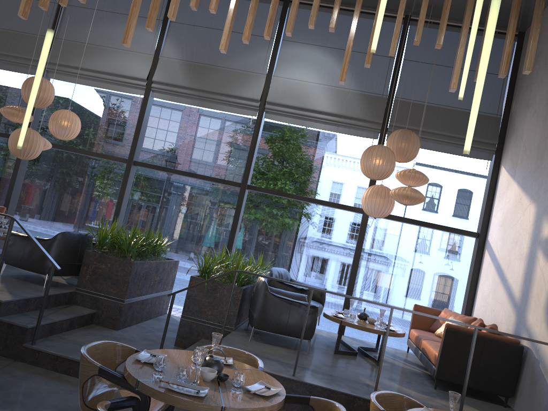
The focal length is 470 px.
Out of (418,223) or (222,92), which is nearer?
(418,223)

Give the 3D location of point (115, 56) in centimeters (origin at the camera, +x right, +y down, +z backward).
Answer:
(-283, -267, -850)

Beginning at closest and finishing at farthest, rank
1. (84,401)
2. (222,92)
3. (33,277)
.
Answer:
(84,401)
(33,277)
(222,92)

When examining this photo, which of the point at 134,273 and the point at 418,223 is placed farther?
the point at 418,223

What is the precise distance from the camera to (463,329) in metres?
5.19

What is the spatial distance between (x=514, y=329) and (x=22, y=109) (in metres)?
7.45

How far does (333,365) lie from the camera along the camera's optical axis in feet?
17.3

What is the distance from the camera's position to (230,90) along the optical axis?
8.11 m

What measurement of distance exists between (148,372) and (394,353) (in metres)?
4.79

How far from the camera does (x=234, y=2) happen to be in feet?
17.5

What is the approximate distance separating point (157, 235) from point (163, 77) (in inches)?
113

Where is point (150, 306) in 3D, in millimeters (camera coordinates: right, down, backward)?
(-1838, 1511, -7071)

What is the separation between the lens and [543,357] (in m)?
4.71

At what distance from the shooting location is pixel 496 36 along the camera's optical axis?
770 centimetres

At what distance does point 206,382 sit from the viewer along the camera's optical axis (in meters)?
3.06

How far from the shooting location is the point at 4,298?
16.2 ft

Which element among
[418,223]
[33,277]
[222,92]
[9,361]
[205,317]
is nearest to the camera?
[9,361]

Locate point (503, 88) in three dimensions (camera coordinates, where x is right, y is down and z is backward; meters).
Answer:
(3.67, -1.87, -7.60)

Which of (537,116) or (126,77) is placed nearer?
(537,116)

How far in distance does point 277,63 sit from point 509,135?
390 cm

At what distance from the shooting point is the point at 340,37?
26.4ft

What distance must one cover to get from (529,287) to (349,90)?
4.13m

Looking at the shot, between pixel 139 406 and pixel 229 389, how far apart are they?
55 cm
